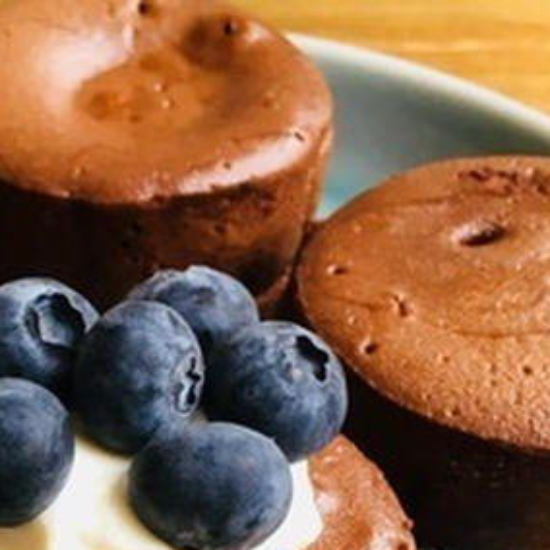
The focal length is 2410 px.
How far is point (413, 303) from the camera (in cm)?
32.7
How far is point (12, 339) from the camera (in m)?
0.272
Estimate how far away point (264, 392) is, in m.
0.270
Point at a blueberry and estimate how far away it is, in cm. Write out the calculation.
Pixel: (210, 487)
Edge pixels: (130, 483), (291, 492)
Apparent size = √((291 - 130)² + (492 - 483)²) = 161 px
Physical size ≈ 1.8 cm
Depth = focal length · physical size / apparent size = 2410 · 1.8 / 161 = 26.9 cm
